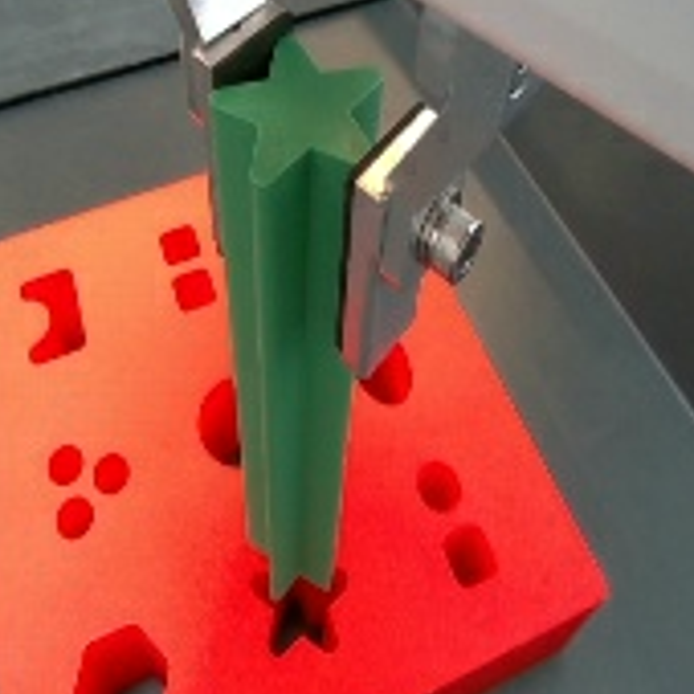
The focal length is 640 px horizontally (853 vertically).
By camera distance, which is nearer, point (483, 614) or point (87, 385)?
point (483, 614)

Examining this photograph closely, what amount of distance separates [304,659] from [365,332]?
5.31 inches

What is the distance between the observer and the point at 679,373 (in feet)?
1.210

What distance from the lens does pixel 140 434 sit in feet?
0.864

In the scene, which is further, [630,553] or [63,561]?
[630,553]

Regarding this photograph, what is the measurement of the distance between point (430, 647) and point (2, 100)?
1.281 ft

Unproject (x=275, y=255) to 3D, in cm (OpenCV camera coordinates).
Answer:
(-1.4, -1.4, 12.7)

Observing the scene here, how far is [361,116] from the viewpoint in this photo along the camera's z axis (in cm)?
13.2

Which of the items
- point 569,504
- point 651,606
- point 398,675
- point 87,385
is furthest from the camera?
point 569,504

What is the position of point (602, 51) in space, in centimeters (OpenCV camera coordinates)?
(2.7, -2.3, 7.2)

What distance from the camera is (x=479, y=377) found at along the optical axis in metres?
0.298

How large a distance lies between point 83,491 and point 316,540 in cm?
10.4

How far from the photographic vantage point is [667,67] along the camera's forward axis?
0.226 feet

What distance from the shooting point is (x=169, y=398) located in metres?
0.274

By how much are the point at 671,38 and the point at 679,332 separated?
0.333 meters

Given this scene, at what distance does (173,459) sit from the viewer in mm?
260

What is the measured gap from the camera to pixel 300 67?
0.134m

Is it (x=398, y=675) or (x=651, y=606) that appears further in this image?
(x=651, y=606)

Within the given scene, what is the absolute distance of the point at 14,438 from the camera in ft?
0.838

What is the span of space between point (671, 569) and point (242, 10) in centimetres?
28.8

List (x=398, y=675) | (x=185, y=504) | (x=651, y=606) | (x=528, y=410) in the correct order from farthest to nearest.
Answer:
(x=528, y=410) → (x=651, y=606) → (x=185, y=504) → (x=398, y=675)

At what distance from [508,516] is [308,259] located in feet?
0.529

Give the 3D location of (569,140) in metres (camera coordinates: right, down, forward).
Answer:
(0.136, -0.095, 0.416)
